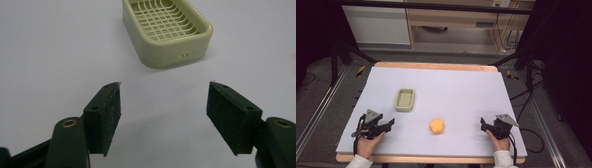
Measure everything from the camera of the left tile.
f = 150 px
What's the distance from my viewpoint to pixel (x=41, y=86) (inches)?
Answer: approximately 6.0 inches
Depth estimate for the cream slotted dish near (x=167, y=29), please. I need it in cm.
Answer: approximately 19.0 centimetres
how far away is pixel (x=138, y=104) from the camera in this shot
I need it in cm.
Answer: approximately 14.5 centimetres
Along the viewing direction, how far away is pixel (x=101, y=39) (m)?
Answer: approximately 0.199 metres
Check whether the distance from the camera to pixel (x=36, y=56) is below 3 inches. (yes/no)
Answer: no
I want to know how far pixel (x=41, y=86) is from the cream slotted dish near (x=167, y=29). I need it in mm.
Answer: approximately 155 millimetres
